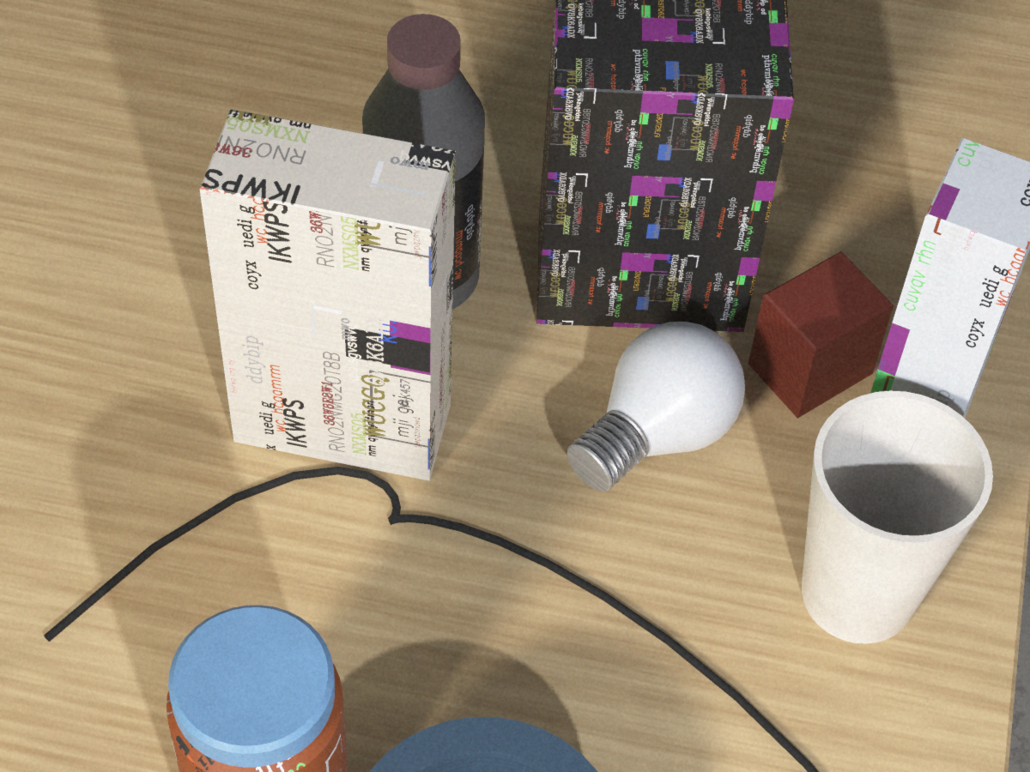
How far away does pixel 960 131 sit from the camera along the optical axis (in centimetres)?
105.1

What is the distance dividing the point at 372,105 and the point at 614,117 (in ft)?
0.347

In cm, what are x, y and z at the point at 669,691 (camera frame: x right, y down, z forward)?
(6.3, 12.6, 87.2)

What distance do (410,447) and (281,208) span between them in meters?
0.155

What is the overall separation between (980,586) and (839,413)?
0.422ft

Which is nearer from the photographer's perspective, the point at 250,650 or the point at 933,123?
the point at 250,650

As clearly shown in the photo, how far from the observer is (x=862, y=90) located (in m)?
1.064

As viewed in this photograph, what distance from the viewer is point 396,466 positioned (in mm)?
920

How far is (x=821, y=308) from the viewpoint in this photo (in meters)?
0.918

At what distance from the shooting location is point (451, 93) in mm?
875

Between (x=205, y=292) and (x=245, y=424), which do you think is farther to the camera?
(x=205, y=292)

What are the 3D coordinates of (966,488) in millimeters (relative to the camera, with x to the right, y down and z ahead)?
(178, 40, 836)

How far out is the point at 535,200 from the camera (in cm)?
101.6

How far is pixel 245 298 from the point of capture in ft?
2.757

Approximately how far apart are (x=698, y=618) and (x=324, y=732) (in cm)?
21.4

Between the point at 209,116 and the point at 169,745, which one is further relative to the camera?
the point at 209,116

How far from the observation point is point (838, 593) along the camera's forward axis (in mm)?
855
